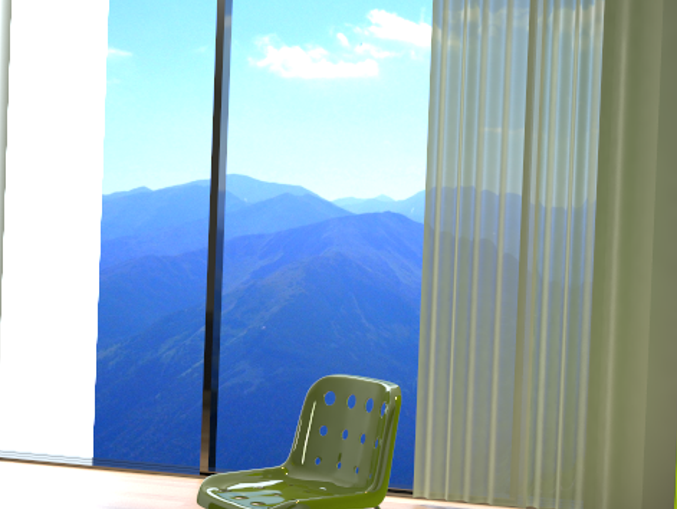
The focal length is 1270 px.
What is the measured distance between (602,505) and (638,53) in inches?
78.0

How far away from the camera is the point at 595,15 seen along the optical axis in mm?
5631

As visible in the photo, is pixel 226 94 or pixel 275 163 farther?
pixel 275 163

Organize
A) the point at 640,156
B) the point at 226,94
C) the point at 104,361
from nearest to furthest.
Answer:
1. the point at 640,156
2. the point at 226,94
3. the point at 104,361

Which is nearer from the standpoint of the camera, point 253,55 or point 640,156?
point 640,156

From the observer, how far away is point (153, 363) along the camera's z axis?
12334 millimetres

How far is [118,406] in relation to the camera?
12.2 m

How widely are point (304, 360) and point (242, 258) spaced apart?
1.16 metres

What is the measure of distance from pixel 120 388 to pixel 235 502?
28.6ft

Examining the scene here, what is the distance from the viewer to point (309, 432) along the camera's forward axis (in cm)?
413

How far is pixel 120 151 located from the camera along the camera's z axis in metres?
12.2

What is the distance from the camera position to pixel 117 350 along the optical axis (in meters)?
12.2

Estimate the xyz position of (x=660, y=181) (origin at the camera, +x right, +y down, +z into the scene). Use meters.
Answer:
(1.43, -0.32, 5.66)

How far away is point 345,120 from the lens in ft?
40.5

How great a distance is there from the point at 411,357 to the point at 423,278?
21.4ft

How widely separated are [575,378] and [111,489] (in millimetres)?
2175

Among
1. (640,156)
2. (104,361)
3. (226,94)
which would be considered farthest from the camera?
(104,361)

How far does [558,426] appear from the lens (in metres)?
5.68

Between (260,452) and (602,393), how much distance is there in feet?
23.7

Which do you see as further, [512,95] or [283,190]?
[283,190]

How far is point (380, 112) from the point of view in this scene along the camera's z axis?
12.3m

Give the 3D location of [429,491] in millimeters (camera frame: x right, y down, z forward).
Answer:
(411, 1074, 5785)

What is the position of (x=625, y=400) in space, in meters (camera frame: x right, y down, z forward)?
(1.26, 0.64, 5.58)
